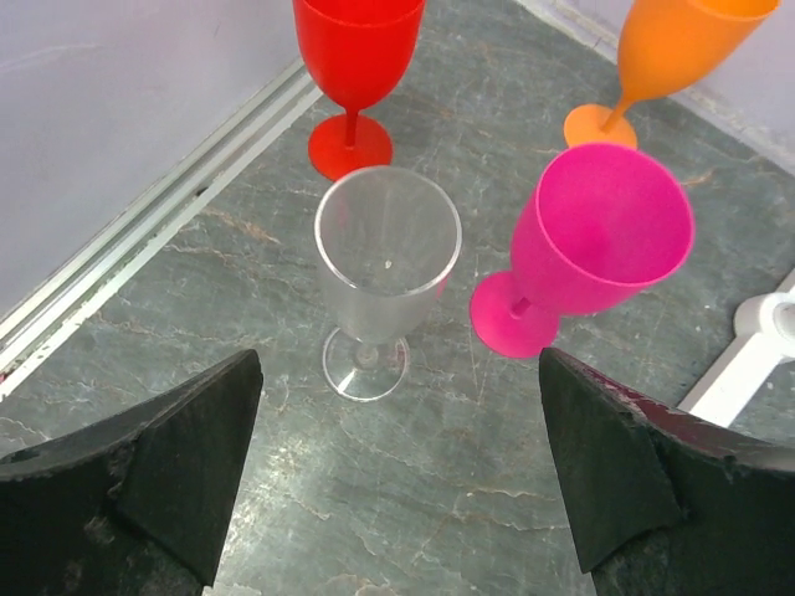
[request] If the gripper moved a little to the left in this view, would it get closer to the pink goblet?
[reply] no
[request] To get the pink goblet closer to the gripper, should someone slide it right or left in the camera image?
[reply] left
